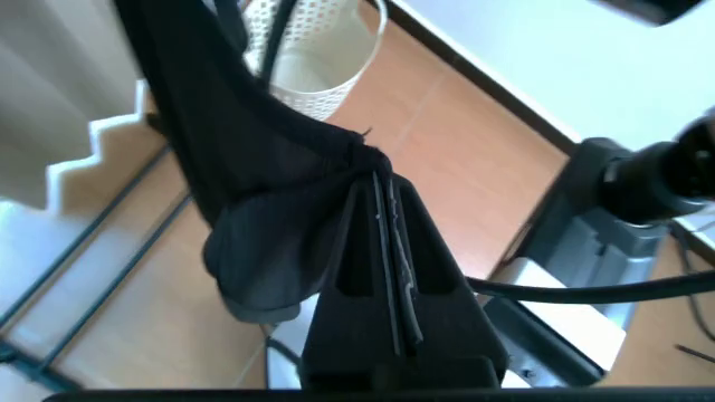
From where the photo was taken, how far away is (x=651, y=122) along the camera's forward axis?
1.270m

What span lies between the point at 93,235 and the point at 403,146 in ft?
3.602

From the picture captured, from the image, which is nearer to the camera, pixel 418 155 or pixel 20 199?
pixel 20 199

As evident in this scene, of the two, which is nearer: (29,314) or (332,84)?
(29,314)

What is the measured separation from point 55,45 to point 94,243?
0.576m

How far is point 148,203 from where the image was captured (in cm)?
118.0

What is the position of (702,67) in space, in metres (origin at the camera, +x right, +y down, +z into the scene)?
(1.015, -0.386, 1.053)

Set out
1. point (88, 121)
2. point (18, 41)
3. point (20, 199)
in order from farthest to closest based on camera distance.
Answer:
point (88, 121)
point (20, 199)
point (18, 41)

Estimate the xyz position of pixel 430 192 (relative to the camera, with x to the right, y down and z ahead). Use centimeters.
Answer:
(29.5, -3.0, 139.6)

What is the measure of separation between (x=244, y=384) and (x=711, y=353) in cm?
193.1

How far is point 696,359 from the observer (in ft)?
5.035

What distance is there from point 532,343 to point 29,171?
1.292 meters

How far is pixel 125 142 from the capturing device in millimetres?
1216

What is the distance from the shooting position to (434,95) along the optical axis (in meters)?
1.526

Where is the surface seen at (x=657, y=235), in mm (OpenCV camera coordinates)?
(352, 41, 416)

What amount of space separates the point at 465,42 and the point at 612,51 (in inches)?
19.75

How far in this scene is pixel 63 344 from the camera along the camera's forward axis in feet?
3.370

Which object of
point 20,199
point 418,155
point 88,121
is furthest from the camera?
point 418,155

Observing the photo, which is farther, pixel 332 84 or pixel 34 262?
pixel 332 84

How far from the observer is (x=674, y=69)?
1.096m

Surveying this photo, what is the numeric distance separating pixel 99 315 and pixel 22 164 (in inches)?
18.62

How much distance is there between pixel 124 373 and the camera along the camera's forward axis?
3.439 ft

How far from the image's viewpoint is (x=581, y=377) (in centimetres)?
37.2
